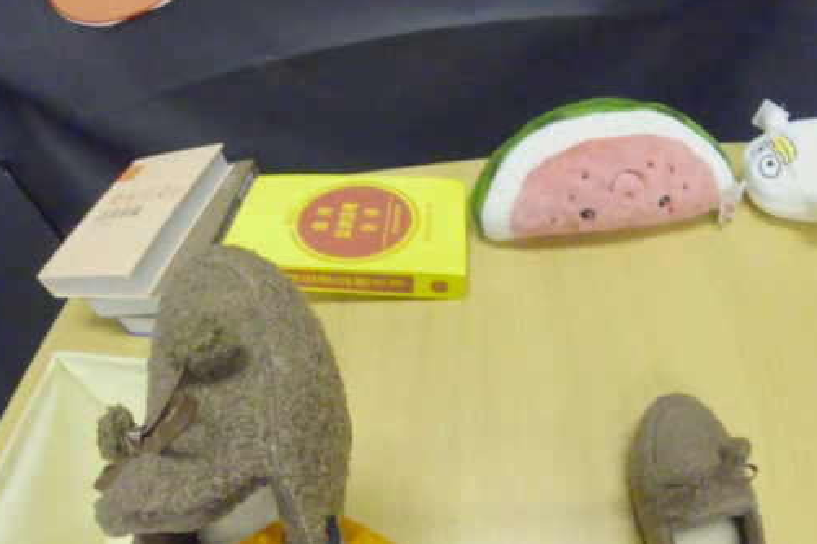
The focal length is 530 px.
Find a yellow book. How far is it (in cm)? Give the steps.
Position in the image: (364, 233)
Opposite edges: (229, 229), (467, 239)
Span in the image = √((467 - 229)² + (239 - 229)²) = 238 px
Physical span ≈ 26.7 cm
Distance from the camera = focal length · physical span / span in the image = 530 · 26.7 / 238 = 59.5 cm
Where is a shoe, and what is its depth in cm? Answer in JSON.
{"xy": [690, 473], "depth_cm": 25.2}
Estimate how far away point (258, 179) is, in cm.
66.8
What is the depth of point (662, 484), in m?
0.266
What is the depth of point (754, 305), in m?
0.412
